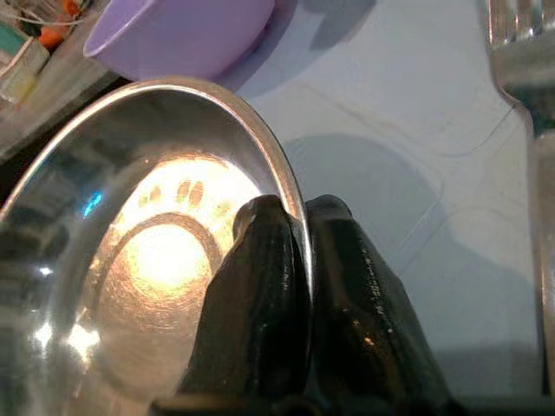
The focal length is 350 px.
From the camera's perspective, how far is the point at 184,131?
0.134 m

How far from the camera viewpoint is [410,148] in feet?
0.422

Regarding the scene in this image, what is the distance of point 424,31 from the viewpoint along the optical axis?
0.146 meters

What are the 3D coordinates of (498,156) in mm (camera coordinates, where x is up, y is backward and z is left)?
(15, -108, -68)

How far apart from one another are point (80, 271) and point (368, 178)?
0.135 metres

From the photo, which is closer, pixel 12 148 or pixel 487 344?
pixel 487 344

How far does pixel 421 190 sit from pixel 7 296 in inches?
7.01

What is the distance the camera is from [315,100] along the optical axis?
173mm

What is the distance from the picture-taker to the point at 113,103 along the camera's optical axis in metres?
0.142

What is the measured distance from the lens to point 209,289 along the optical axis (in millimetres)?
70

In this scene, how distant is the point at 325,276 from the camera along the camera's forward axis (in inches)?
2.62

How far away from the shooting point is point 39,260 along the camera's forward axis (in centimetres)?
16.2

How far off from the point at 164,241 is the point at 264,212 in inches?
3.33

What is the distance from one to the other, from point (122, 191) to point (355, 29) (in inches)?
5.46

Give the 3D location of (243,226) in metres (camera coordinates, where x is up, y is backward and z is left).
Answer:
(-0.005, -0.080, 0.008)

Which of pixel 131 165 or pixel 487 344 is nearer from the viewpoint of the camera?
pixel 487 344

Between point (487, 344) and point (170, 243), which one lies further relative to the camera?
point (170, 243)

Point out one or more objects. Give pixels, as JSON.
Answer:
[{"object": "fork", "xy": [521, 61]}]
